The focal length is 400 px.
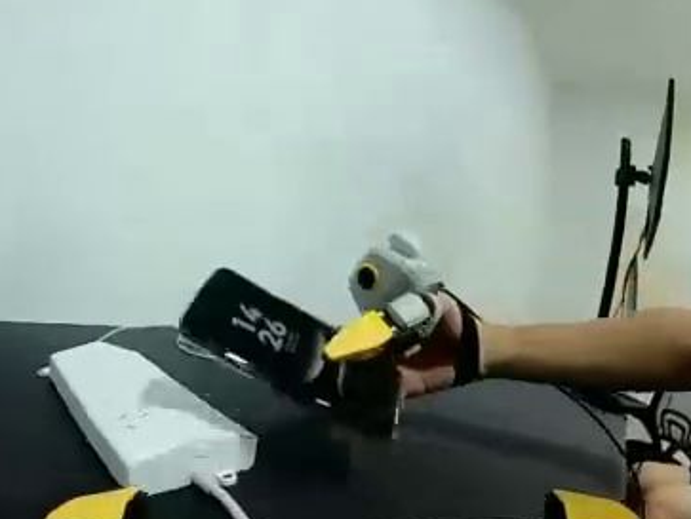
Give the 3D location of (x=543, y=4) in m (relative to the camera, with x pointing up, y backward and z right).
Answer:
(1.495, -1.746, 1.103)

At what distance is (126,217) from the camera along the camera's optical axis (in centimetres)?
56.7

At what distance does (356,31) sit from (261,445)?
3.150 ft

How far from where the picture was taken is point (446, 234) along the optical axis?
4.485 ft

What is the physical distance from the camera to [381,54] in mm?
986

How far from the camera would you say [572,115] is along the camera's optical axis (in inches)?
92.16

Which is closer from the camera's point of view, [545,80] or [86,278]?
[86,278]

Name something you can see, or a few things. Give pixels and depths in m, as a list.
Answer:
- dark monitor stand [617, 215]: 0.988 m

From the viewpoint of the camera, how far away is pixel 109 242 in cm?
54.9

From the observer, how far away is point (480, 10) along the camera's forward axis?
1436 millimetres

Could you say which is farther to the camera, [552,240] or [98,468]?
[552,240]

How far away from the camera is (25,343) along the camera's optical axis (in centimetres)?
37.0

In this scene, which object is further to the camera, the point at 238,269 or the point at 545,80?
the point at 545,80

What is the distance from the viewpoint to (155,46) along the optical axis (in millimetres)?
544

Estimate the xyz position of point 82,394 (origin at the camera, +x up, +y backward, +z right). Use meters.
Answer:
(-0.093, -0.238, -0.195)

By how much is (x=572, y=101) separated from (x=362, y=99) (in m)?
2.18

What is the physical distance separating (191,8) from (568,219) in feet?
8.18

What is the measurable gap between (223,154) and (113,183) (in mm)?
212
